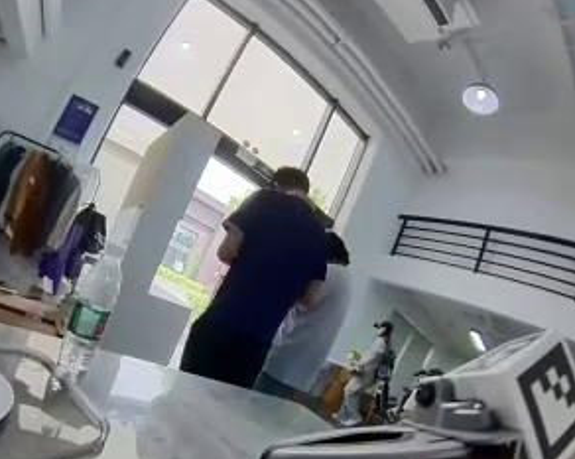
Is distance camera to pixel (459,270) smaller than 2 m?
No

Is distance camera to pixel (140,379) smaller than 0.19 m?
No

Is distance camera to pixel (367,172) smaller than 2 m?
No

Is distance camera to pixel (107,375) smaller than 0.8 m?
Yes

